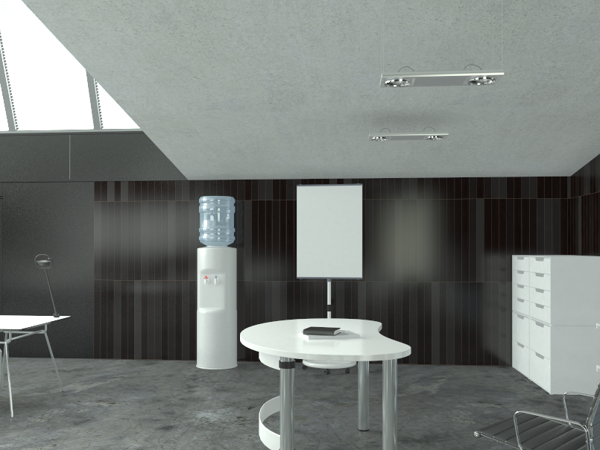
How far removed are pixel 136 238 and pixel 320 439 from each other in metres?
3.75

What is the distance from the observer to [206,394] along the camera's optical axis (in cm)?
555

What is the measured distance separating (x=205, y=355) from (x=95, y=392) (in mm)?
1357

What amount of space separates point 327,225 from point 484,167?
1.66 meters

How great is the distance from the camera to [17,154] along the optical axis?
7.37m

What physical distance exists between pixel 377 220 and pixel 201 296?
6.63ft

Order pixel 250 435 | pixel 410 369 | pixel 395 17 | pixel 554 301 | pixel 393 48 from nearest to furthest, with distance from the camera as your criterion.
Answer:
pixel 395 17 → pixel 393 48 → pixel 250 435 → pixel 554 301 → pixel 410 369

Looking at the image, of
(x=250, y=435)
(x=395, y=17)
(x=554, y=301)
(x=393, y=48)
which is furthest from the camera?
(x=554, y=301)

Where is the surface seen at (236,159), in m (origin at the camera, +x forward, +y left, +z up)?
(6.42, 0.62, 0.64)

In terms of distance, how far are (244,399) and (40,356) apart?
314 centimetres

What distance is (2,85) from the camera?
7.25 meters

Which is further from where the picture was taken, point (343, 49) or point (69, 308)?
point (69, 308)

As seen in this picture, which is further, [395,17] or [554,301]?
[554,301]

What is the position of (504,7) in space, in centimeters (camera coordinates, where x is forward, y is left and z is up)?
(362, -109, 117)

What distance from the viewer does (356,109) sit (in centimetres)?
511

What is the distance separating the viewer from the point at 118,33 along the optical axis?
12.8 feet

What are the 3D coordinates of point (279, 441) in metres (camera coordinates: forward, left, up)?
(3.46, 0.11, -1.14)

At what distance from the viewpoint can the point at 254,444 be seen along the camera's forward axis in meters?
4.16

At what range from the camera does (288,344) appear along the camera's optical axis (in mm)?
3453

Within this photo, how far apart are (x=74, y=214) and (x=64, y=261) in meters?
0.54

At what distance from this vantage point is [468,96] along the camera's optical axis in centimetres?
484

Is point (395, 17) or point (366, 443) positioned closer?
point (395, 17)

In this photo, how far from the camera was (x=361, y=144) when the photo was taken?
19.5 feet
